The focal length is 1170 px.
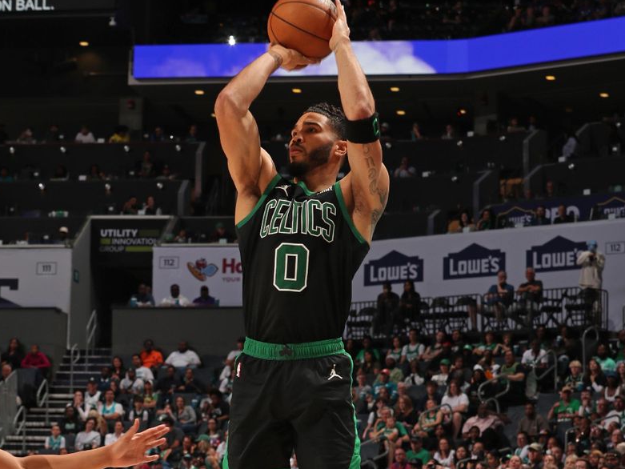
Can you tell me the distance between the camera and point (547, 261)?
82.9ft

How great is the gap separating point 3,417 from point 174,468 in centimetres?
605

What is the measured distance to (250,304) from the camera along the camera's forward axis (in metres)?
5.54

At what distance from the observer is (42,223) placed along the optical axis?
30656 mm

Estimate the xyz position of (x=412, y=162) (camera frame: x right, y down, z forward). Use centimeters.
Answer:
(273, -198, 3201)

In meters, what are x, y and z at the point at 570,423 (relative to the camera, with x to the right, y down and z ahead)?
(3.83, 2.81, 17.41)

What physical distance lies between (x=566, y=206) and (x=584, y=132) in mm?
4556

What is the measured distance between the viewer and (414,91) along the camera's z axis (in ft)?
113

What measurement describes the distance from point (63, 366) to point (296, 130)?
23.2 metres

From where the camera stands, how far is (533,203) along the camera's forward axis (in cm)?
2673

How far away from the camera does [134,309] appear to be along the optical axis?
2744cm

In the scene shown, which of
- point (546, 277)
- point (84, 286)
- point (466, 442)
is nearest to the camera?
point (466, 442)

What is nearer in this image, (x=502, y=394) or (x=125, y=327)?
(x=502, y=394)

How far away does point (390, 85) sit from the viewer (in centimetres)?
3361

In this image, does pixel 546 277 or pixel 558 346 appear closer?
pixel 558 346

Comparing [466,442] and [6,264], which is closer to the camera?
[466,442]

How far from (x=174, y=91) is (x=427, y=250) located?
11.6 metres

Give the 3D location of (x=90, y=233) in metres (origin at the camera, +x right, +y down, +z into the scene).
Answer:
(-5.84, -0.03, 30.74)

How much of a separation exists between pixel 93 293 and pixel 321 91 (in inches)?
358

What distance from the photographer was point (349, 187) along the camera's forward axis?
5.68 meters

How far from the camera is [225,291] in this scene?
28664 millimetres

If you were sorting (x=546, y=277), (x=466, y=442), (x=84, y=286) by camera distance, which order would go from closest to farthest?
1. (x=466, y=442)
2. (x=546, y=277)
3. (x=84, y=286)

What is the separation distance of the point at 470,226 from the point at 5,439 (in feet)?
36.5
